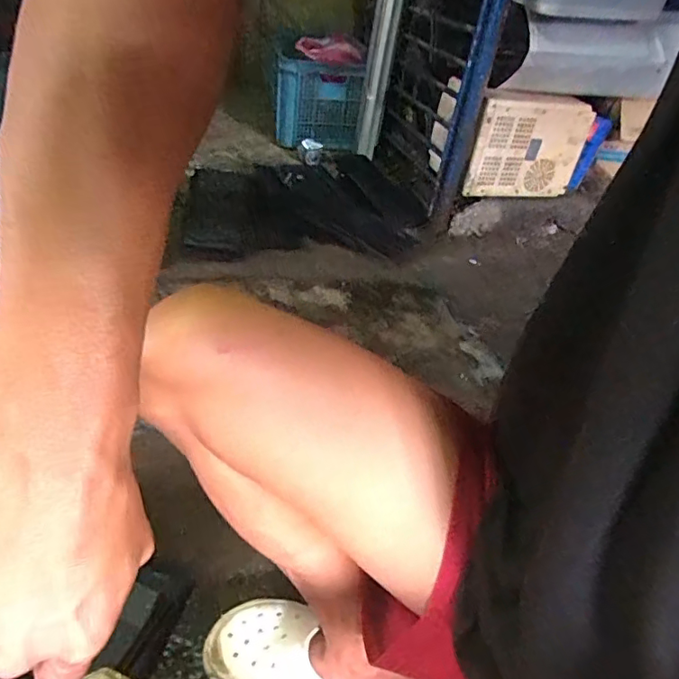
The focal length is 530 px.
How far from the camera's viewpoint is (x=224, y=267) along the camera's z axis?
127.8 cm

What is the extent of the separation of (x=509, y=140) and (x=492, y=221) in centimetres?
23.5

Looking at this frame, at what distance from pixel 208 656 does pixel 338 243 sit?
1089 millimetres

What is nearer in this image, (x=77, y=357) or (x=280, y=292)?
(x=77, y=357)

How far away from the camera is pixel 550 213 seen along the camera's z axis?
1.620m

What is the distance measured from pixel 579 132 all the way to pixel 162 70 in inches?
61.25

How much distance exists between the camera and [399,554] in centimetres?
41.7

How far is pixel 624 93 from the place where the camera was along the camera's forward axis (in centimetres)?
145.0

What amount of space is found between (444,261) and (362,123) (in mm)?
681

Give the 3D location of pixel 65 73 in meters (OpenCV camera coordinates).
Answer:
(-0.099, -0.096, 0.193)

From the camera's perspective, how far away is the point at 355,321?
1.217 meters

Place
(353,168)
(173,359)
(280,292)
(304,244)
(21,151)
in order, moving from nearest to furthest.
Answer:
1. (21,151)
2. (173,359)
3. (280,292)
4. (304,244)
5. (353,168)

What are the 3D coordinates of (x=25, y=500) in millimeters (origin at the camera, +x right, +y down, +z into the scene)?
(-123, 63, 211)

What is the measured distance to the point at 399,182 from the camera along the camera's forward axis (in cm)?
173.6

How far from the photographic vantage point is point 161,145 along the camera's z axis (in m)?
0.211

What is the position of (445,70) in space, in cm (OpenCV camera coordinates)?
(29.9, -76.2, 149.8)

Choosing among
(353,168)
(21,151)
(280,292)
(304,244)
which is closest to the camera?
(21,151)

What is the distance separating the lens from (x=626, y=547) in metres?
0.257

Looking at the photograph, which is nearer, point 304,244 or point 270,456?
point 270,456

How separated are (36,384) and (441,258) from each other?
1382 mm

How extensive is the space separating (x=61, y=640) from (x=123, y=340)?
4.96 inches

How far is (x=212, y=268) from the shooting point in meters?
1.279

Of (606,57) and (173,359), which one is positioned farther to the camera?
(606,57)
